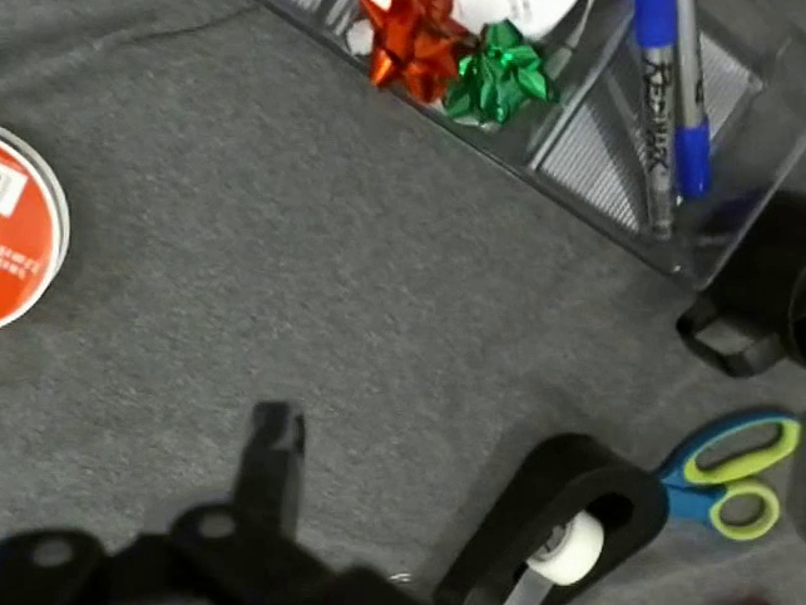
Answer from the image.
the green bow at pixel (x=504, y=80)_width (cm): 5
